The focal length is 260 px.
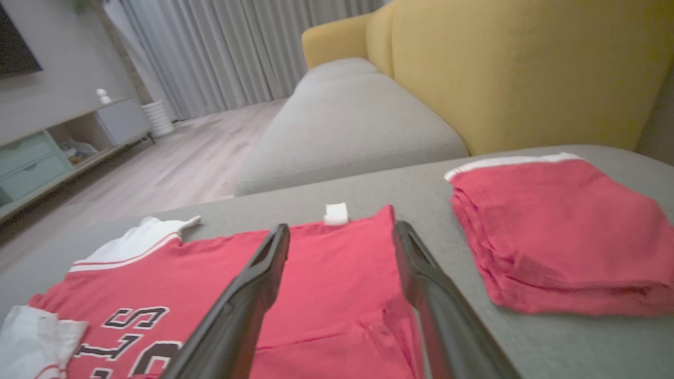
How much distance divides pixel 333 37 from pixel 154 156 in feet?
6.390

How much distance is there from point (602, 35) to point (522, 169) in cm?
34.2

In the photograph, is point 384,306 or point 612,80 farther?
point 612,80

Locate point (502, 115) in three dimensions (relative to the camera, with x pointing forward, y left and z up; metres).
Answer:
(0.485, -0.313, 0.182)

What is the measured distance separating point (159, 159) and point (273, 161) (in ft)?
6.851

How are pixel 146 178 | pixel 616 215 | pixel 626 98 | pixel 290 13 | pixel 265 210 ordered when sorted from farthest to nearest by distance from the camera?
pixel 290 13 > pixel 146 178 > pixel 626 98 > pixel 265 210 > pixel 616 215

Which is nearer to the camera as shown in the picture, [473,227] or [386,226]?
[473,227]

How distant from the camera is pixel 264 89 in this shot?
3.395m

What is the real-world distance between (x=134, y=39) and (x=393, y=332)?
432.1 centimetres

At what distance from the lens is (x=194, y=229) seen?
14.60 inches

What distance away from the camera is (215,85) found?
334.9 cm

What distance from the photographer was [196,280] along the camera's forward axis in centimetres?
26.7

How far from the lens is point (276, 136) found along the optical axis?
28.99 inches

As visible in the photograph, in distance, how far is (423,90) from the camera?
2.942ft

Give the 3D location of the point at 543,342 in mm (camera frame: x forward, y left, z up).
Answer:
(164, -134, -86)

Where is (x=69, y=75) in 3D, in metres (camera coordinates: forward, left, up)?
(2.159, 2.365, 1.197)

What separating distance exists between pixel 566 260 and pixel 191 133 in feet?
10.477

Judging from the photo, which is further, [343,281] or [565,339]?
[343,281]

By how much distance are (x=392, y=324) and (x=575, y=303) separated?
0.124 m

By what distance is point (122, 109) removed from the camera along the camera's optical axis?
2.306 m

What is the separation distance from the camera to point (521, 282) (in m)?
0.187

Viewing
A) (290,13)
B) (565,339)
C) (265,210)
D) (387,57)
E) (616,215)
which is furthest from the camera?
(290,13)

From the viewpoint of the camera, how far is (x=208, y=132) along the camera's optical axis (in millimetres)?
2628
